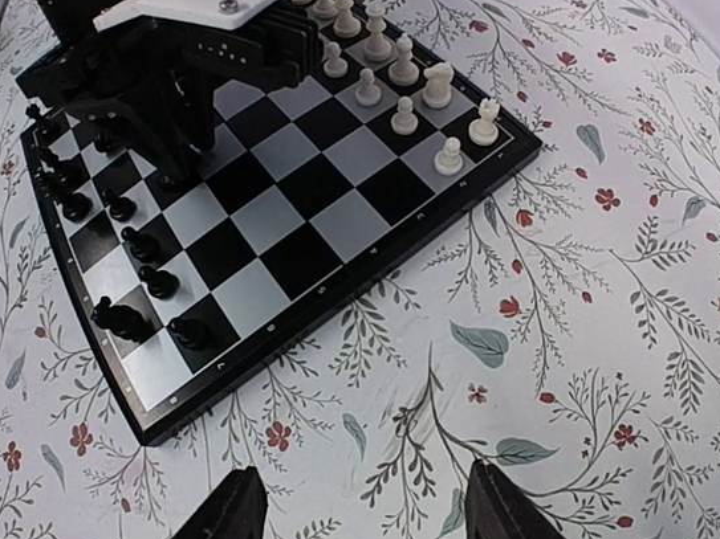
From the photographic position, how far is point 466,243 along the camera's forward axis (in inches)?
9.75

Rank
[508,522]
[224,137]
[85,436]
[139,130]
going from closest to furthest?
[508,522]
[139,130]
[85,436]
[224,137]

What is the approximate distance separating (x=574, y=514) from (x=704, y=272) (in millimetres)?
169

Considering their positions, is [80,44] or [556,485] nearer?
[80,44]

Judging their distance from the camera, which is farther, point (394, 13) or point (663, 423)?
point (394, 13)

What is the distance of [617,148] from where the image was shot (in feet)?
0.87

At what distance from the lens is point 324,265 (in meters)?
0.23

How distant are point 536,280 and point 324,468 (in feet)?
0.49

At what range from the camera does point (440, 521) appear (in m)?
0.20

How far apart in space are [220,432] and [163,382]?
0.129 feet

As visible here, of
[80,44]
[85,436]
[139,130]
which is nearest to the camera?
[80,44]

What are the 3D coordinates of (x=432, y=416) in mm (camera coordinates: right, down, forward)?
(36, 73, 216)

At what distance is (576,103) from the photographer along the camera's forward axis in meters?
0.28

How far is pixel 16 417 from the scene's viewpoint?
0.22 metres

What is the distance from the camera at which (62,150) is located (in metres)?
0.28

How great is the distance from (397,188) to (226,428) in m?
0.16

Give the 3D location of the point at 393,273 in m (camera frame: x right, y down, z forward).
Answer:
(0.018, 0.002, 0.244)

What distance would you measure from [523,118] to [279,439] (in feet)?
0.81

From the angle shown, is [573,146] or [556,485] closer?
[556,485]

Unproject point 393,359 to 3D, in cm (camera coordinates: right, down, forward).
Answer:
(1.7, 4.6, 22.7)

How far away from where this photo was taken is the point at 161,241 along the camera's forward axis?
24.2 centimetres

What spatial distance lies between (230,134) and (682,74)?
0.36 metres

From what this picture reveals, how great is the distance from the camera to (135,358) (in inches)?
8.58
